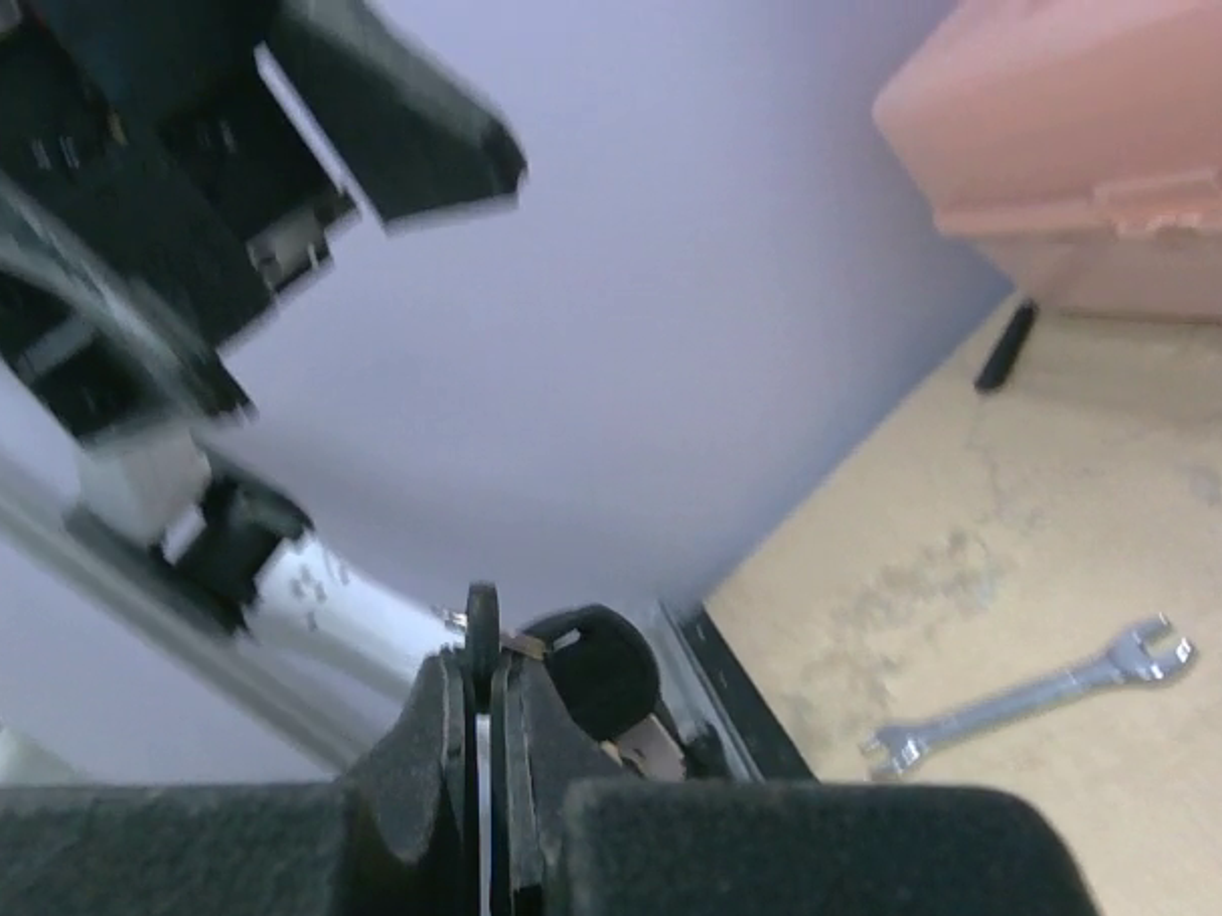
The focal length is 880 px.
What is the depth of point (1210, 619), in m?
0.401
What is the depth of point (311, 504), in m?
0.759
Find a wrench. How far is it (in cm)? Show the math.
Position in the image: (1146, 659)
Edge pixels: (864, 752), (1186, 640)
Size in pixels = sqrt((1186 - 864)^2 + (752 - 640)^2) = 341 px
Physical size: about 16.9 cm
Depth = focal length * physical size / size in pixels = 880 * 16.9 / 341 = 43.6 cm
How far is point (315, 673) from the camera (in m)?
0.791
